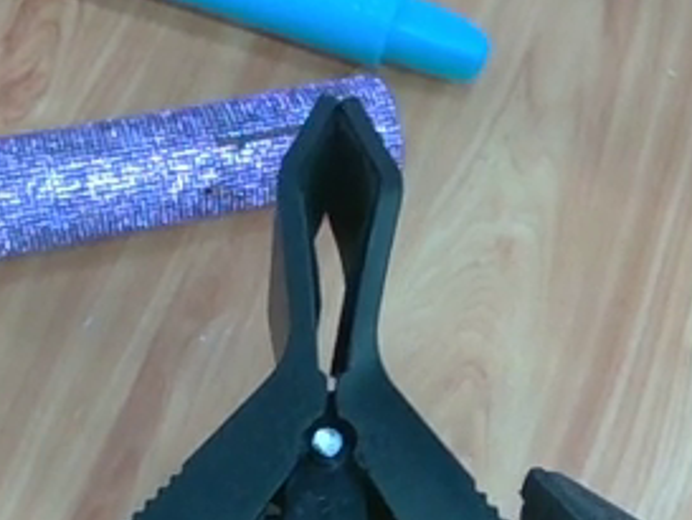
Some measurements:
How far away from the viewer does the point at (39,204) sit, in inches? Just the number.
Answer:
14.1
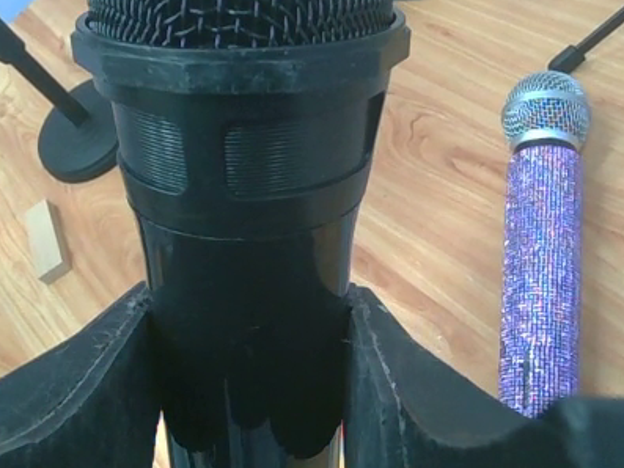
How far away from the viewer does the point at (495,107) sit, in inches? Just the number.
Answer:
18.2
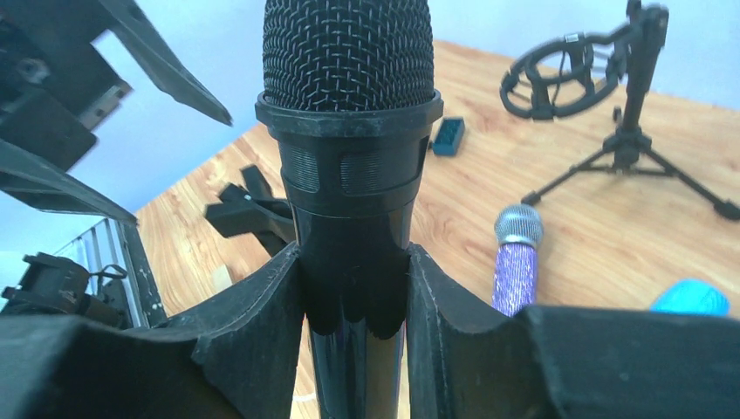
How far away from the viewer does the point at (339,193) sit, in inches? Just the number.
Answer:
3.9
